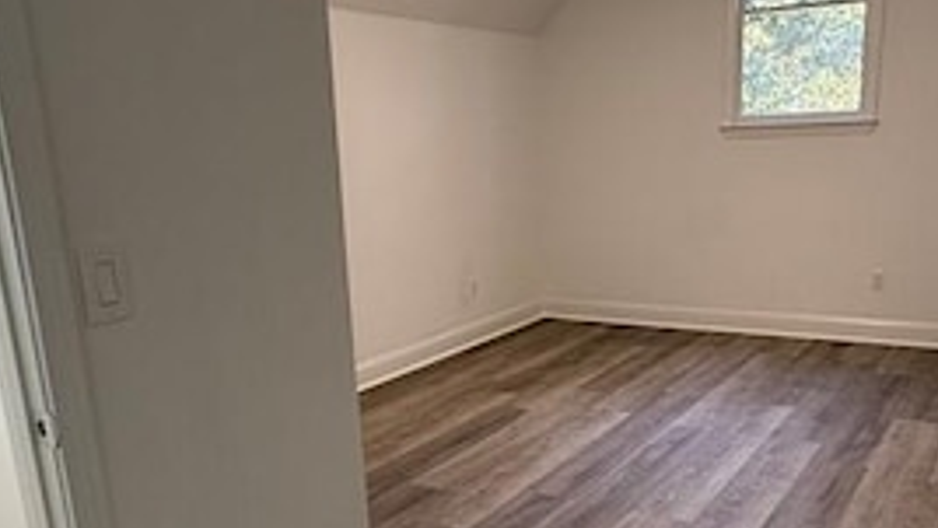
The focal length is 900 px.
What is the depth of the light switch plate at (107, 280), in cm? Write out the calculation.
Endpoints: (98, 245), (110, 324)
Physical span ≈ 12.0 cm
Span in pixels = √((110 - 98)² + (324 - 245)²) = 80 px
Distance = focal length × physical span / span in pixels = 900 × 12.0 / 80 = 135.0 cm
